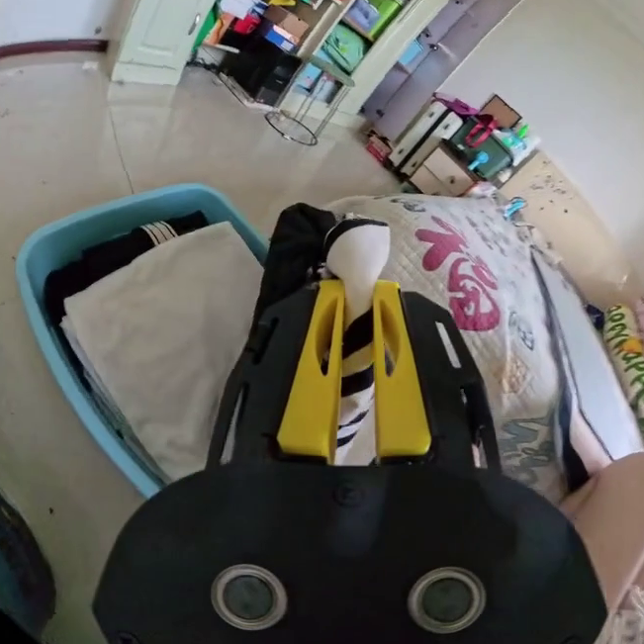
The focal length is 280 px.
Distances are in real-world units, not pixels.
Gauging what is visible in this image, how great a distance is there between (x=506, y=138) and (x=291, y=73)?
5.954ft

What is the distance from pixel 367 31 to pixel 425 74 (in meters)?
0.977

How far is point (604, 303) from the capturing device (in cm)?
177.5

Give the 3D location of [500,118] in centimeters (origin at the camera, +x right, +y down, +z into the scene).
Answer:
(166.3, -188.4, 177.4)

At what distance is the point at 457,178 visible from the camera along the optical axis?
1805mm

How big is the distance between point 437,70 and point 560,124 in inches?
53.88

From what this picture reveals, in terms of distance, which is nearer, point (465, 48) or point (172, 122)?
point (172, 122)

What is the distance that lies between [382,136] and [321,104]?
0.778 m

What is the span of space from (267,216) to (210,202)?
62.2 centimetres

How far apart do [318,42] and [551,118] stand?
7.333ft

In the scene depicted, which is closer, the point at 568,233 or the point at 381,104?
the point at 568,233

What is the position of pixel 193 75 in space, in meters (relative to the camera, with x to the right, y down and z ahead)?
(-0.927, -1.549, 1.251)

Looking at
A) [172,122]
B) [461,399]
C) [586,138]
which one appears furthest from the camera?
[586,138]

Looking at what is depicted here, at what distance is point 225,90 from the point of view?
1.370 metres

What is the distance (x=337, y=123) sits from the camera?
215.1cm

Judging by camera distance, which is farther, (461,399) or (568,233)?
(568,233)

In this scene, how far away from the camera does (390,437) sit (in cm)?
6.6

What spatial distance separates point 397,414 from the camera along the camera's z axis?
0.070 m

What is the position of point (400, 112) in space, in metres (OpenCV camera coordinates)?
(0.772, -2.160, 2.249)

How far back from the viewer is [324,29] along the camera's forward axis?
3.843 ft

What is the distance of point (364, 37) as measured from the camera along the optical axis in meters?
1.390

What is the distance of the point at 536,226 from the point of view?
6.362ft

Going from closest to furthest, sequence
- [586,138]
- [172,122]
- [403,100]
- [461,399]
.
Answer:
[461,399], [172,122], [586,138], [403,100]
